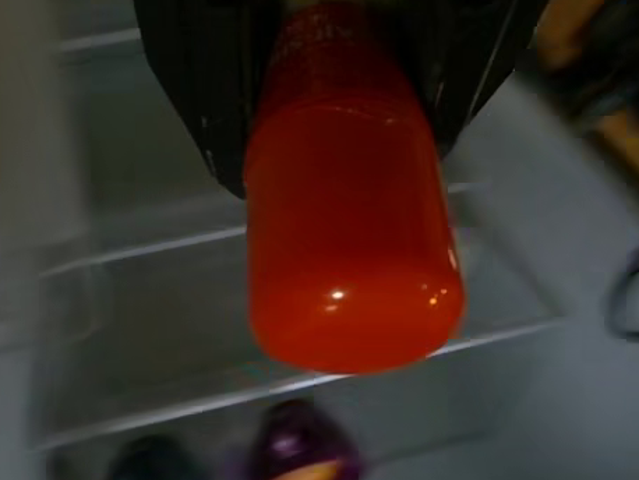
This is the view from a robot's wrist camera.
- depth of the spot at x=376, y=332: 6.4 cm
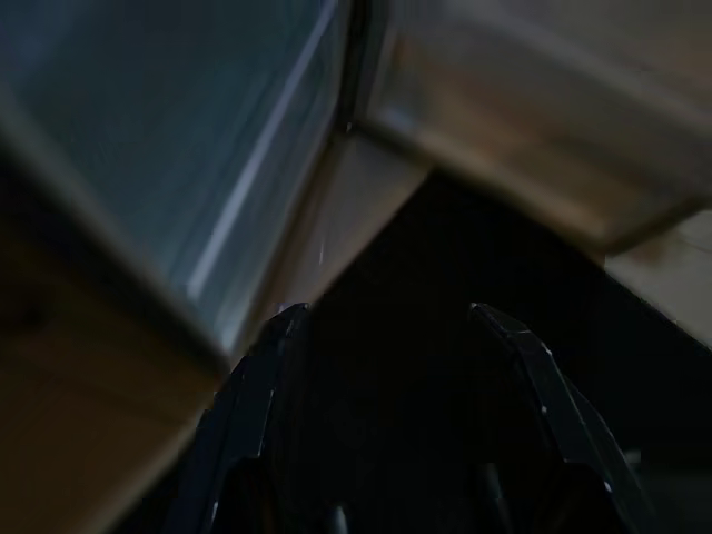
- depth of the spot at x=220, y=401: 7.6 cm
